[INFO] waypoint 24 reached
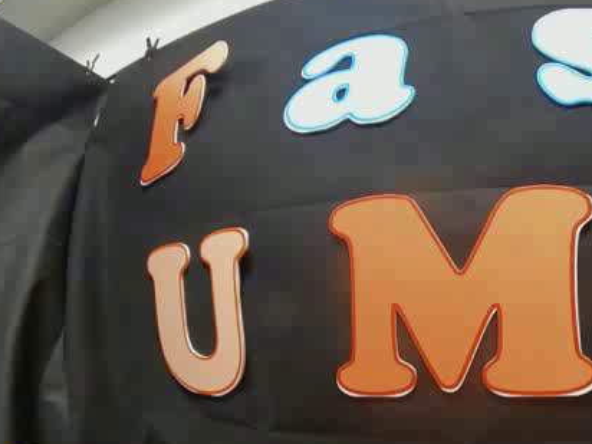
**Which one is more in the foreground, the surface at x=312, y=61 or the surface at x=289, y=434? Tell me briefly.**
The surface at x=289, y=434 is the nearer one.

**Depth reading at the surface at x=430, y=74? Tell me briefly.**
It's roughly 721 millimeters from the lens.

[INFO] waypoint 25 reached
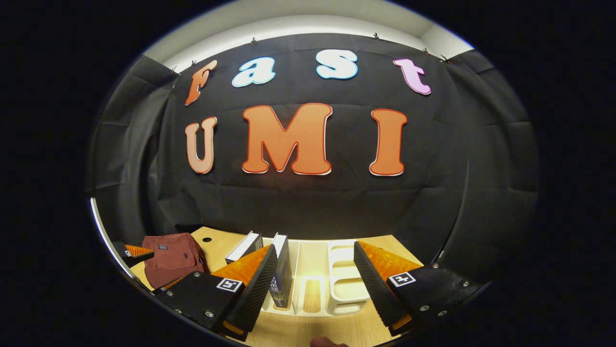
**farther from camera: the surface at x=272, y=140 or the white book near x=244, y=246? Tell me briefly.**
That would be the surface at x=272, y=140.

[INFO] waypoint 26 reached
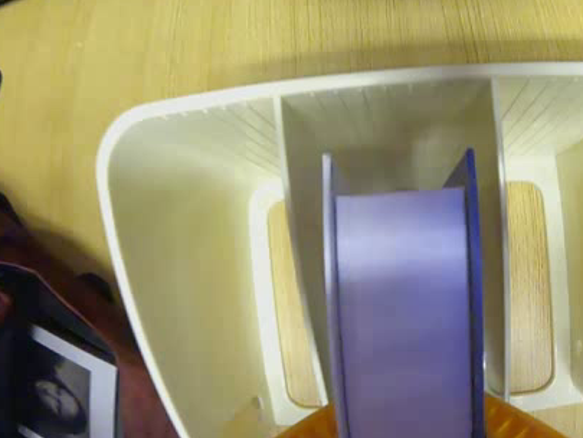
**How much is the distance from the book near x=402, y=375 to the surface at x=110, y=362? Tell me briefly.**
Just about 314 millimeters.

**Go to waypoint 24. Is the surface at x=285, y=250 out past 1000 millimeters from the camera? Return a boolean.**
false

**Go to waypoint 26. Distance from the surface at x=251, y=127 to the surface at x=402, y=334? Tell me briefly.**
That's roughly 132 millimeters.

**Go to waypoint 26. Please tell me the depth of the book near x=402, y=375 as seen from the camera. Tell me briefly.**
I'd estimate 107 millimeters.

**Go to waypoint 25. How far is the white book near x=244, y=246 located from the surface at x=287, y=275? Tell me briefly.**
Best guess: 160 millimeters.

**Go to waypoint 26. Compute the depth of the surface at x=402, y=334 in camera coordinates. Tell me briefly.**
Depth: 109 millimeters.

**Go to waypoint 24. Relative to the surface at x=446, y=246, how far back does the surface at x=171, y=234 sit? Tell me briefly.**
316 millimeters behind.

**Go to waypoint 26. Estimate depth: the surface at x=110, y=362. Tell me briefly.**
Approximately 349 millimeters.

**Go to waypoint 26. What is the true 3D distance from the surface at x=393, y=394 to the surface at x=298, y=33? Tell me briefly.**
It's about 346 millimeters.

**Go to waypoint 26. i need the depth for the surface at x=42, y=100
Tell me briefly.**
Estimated at 444 millimeters.

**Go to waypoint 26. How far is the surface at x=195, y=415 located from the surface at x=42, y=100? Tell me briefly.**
My estimate is 402 millimeters.

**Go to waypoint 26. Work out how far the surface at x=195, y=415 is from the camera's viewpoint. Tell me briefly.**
Approximately 237 millimeters.

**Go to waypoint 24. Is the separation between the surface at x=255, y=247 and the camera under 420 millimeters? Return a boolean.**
false

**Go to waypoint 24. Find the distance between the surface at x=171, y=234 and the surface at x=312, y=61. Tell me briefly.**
Straight line: 449 millimeters.

